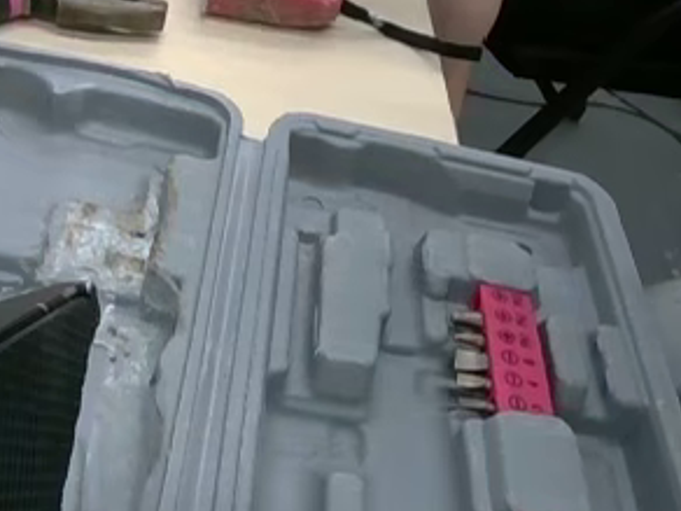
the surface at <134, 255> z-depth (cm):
25.2
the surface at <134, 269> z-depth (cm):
24.8
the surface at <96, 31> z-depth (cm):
34.9
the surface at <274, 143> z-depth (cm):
28.6
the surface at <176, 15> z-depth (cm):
37.4
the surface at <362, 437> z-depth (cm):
22.4
